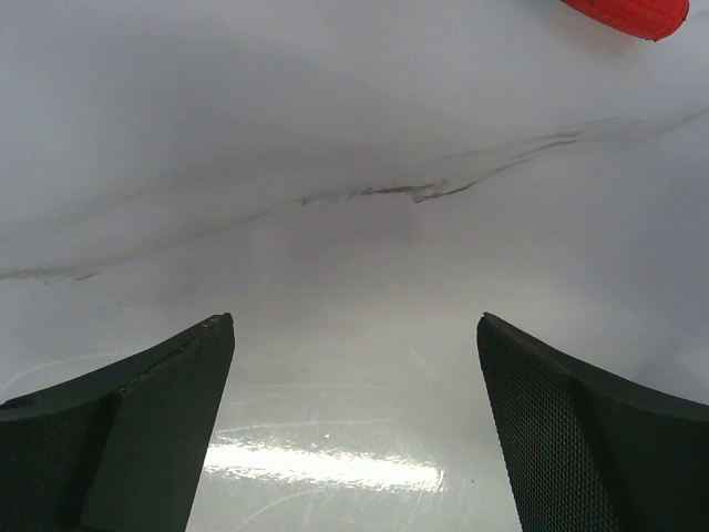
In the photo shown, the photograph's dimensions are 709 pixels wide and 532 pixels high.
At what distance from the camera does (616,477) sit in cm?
7.0

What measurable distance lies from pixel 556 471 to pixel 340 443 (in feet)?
0.38

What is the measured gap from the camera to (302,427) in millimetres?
183

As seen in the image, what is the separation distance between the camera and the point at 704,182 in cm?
24.0

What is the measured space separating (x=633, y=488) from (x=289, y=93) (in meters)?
0.16

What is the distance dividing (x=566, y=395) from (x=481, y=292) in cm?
11.8

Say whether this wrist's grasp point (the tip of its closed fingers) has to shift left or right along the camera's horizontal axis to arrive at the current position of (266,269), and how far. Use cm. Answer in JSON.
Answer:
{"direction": "left", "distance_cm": 2.9}

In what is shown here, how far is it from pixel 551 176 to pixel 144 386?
195 millimetres

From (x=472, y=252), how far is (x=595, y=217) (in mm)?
73

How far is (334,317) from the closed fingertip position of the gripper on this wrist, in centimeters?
3.3

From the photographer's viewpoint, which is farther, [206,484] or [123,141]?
[206,484]

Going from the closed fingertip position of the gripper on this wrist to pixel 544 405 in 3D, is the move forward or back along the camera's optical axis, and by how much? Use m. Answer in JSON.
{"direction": "back", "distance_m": 0.053}

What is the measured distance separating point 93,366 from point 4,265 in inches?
1.78

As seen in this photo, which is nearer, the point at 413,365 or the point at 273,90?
the point at 273,90

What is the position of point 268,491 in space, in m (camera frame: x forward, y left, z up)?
(0.182, 0.036, -0.094)

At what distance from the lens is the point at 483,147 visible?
196 millimetres

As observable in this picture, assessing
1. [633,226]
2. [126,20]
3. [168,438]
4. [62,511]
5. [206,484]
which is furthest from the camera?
[633,226]

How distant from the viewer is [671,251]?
9.35 inches

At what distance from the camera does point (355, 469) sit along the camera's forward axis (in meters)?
0.19

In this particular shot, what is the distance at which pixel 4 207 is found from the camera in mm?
145

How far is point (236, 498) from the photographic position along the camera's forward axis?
0.584 feet

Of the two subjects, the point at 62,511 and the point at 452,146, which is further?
the point at 452,146

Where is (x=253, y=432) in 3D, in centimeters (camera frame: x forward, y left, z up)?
(17.7, 4.2, -6.8)

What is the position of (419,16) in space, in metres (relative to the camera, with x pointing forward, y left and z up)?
(0.181, -0.027, 0.106)

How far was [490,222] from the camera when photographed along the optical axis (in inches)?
7.91

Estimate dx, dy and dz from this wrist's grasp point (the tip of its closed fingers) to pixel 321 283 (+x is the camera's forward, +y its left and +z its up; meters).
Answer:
(0.030, 0.007, 0.012)

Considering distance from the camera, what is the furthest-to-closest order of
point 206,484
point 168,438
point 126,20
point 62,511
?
1. point 206,484
2. point 126,20
3. point 168,438
4. point 62,511
